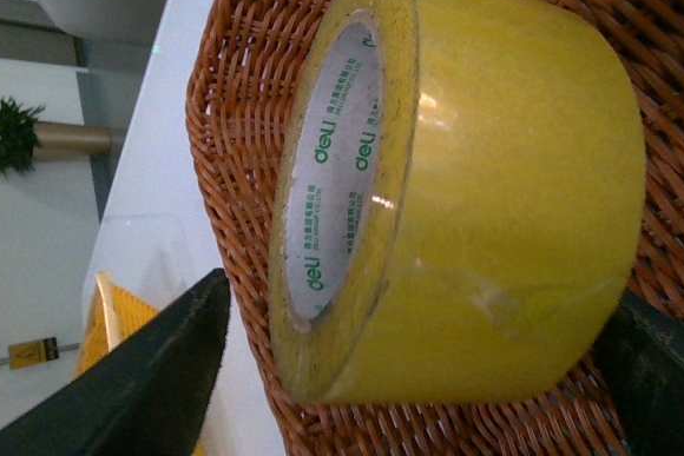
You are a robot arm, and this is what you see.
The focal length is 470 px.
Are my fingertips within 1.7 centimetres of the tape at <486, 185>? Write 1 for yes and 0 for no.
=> 0
